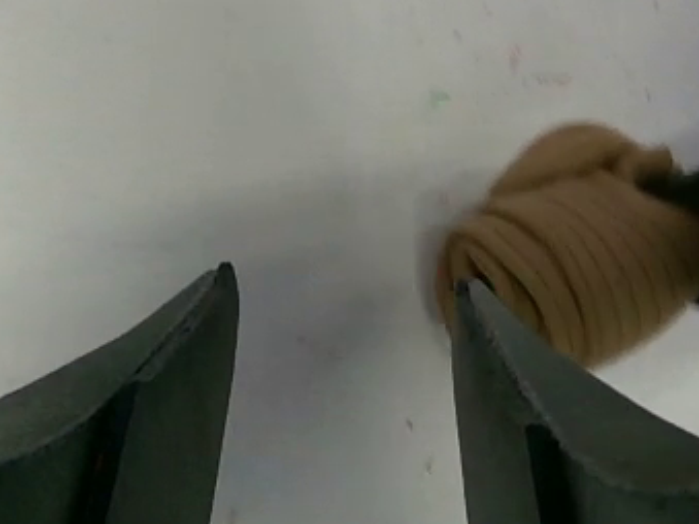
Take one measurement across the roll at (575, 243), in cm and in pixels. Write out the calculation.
True span ≈ 6.5 cm
Endpoints: (503, 171), (660, 328)
Span in pixels = √((660 − 503)² + (328 − 171)²) = 222 px
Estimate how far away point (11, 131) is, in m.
0.19
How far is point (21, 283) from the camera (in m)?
0.19
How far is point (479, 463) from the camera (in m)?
0.11
